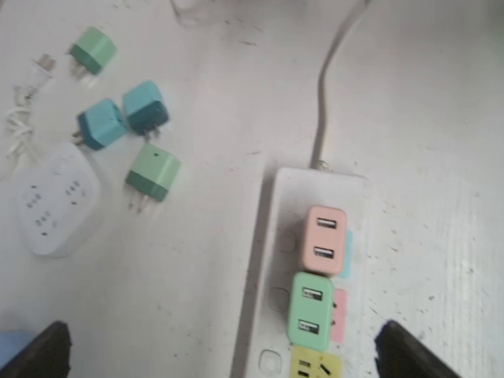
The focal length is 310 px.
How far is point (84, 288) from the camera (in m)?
0.324
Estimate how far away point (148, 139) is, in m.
0.359
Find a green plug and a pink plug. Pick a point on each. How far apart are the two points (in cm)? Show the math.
Green plug: pixel (308, 308), depth ≈ 19.6 cm
Pink plug: pixel (324, 239), depth ≈ 20.6 cm
Offset across the image ≈ 4.1 cm
Depth offset = 20.6 - 19.6 = 1.0 cm
Total distance = sqrt(offset across the image^2 + depth offset^2) = sqrt(4.1^2 + 1.0^2) = 4.2 cm
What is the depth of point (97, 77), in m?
0.413
